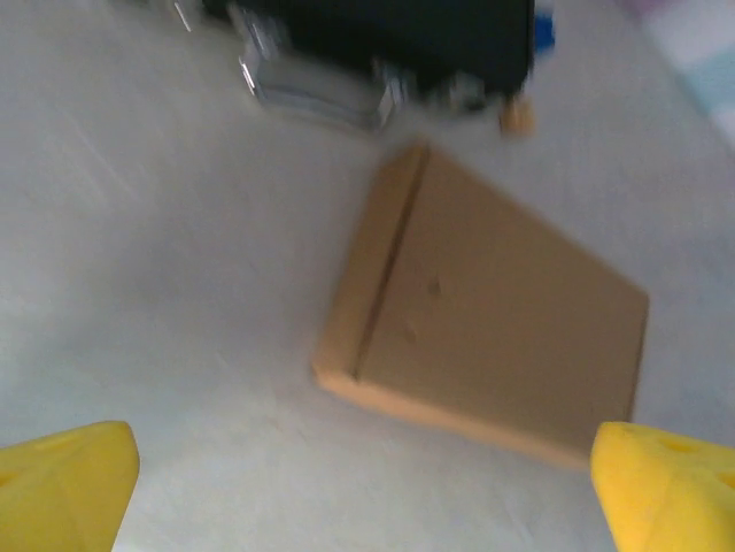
Q: Of the paper box at <494, 322> and point <667, 124>, which one is farther from the camera?
A: point <667, 124>
Q: For this image, is point <278, 38> less than 14 cm away from the camera?
A: Nope.
Q: Of point <113, 52> and point <614, 437>, is the latter farther from the camera?
A: Nope.
Q: I want to know how far point <217, 260> is from the camera. [centimeters]
A: Depth: 27.2 cm.
Q: What depth would a depth sensor at the camera report for point <45, 372> in centimeters?
A: 22.6 cm or so.
Q: Report the depth value at point <397, 290>. [centimeters]
A: It's 26.9 cm away.
